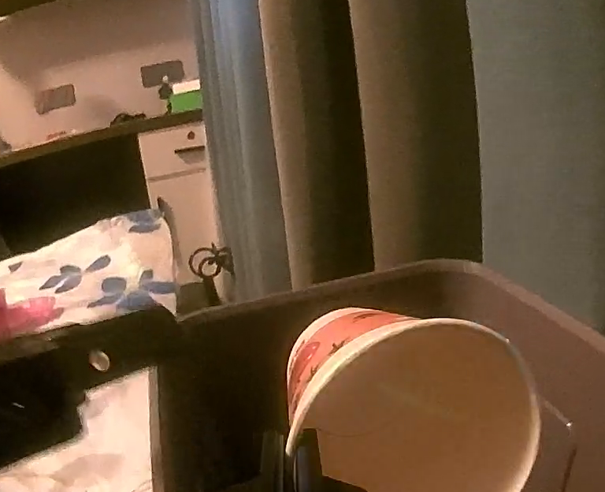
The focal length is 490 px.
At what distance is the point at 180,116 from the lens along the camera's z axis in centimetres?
144.1

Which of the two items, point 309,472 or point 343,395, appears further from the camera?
point 343,395

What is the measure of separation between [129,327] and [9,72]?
2115mm

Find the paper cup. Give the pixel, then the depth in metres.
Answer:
(417,430), 0.129 metres

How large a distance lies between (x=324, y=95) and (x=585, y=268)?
232mm

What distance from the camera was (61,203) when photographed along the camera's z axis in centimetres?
158.9

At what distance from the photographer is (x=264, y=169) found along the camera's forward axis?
601 millimetres

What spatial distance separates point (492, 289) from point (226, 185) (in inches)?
35.55

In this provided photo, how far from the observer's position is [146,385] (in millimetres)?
295

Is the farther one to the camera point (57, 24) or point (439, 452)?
point (57, 24)

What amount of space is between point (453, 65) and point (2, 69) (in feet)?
6.667

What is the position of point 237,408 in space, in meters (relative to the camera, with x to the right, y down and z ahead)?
(-0.045, 0.111, 0.321)

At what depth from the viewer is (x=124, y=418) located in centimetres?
26.5

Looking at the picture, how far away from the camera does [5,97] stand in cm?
172.8

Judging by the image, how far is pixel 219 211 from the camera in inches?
58.15

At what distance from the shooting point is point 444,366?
0.126m

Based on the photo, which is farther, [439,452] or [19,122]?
[19,122]

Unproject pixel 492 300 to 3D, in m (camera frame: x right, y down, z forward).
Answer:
(0.129, 0.033, 0.312)
